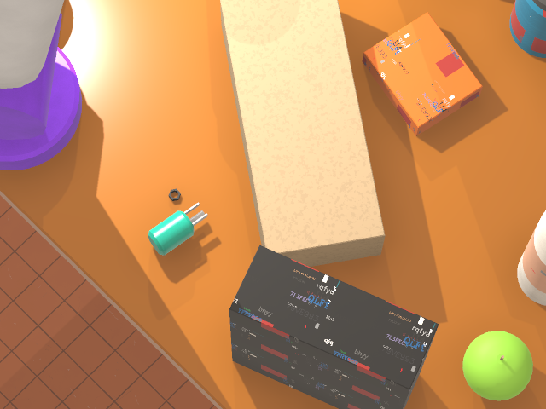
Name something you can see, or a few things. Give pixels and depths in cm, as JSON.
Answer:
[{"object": "charger", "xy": [174, 230], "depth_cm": 179.1}]

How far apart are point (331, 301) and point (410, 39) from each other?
0.349 metres

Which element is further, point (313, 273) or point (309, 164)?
point (309, 164)

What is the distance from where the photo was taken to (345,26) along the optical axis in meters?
1.882

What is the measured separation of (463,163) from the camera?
72.65 inches

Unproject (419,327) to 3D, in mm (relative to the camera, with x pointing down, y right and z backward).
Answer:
(98, 116, -1594)

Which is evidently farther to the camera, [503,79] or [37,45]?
[503,79]

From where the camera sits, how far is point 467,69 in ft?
6.045

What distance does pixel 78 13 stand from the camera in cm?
188.4

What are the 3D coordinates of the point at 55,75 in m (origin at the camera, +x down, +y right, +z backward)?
(-0.118, -0.198, -1.829)

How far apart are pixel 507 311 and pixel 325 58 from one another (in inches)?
11.03

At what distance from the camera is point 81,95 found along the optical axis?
73.28 inches

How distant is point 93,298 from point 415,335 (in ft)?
3.208

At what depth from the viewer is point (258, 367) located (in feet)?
5.800

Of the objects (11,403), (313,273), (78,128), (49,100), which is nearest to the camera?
(313,273)

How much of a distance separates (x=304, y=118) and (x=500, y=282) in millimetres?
231

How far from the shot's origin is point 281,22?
181.1cm

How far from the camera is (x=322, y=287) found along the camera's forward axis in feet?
5.258
